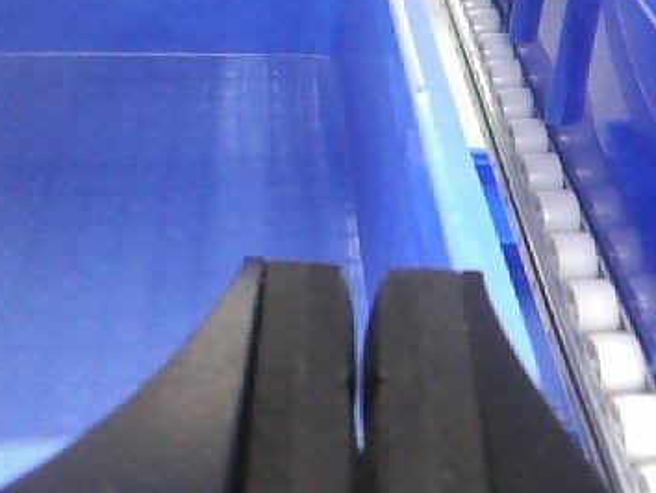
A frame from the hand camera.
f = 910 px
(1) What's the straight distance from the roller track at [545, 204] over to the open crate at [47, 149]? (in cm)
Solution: 29.6 centimeters
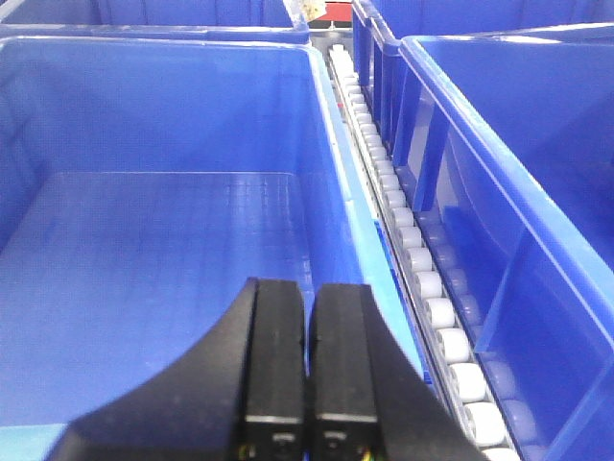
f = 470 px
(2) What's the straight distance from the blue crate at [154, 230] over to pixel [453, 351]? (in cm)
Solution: 31.5 centimeters
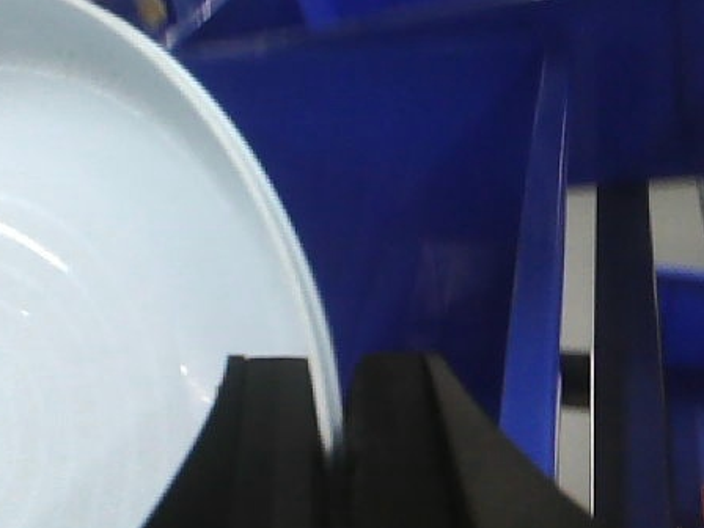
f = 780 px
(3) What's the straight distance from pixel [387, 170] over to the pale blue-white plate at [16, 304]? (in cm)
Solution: 47.5 centimeters
